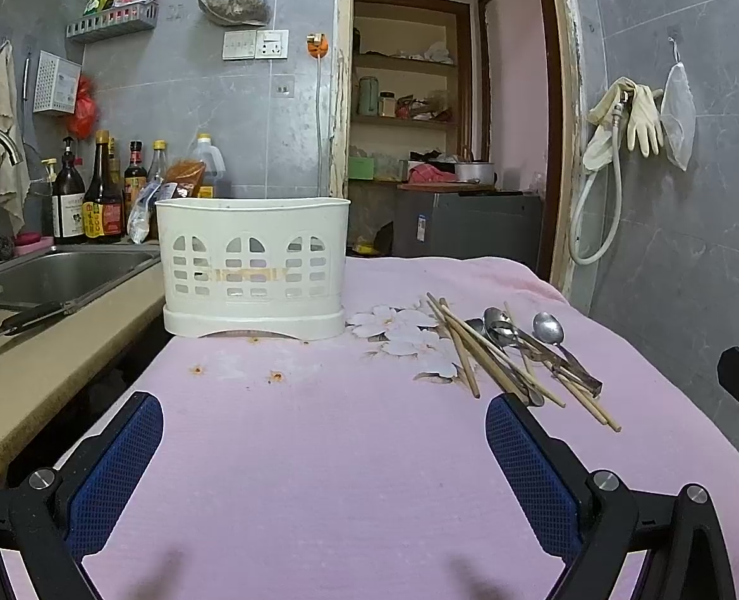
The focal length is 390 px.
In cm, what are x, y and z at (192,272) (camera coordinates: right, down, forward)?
(-15.8, -2.4, 32.2)

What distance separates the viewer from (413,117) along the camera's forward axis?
207.1 centimetres

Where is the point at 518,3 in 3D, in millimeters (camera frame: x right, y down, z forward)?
(758, -1366, 1333)

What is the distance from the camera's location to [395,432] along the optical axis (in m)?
0.226

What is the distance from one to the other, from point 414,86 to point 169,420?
2.333 meters

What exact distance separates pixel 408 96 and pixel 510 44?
0.738 metres

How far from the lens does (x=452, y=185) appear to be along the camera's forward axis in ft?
4.679

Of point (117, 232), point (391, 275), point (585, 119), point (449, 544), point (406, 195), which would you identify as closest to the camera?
point (449, 544)

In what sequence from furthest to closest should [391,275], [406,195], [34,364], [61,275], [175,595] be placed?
[406,195] → [61,275] → [391,275] → [34,364] → [175,595]

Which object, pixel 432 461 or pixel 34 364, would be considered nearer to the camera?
pixel 432 461

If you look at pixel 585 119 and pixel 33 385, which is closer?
pixel 33 385

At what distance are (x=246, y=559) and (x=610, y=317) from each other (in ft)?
3.834

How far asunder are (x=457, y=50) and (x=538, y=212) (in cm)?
121.8

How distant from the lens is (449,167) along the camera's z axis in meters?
2.019

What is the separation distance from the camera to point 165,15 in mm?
723

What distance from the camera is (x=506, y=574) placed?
0.414ft

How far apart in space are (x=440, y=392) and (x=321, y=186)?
2.522ft

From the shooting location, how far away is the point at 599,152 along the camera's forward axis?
2.821 ft

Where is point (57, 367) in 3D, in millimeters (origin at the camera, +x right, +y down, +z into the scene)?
(-246, 58, 233)

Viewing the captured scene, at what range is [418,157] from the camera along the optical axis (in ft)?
6.949

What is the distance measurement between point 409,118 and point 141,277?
195.7 cm

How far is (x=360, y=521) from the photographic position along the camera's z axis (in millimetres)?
156

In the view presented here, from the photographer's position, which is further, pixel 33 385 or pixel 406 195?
pixel 406 195
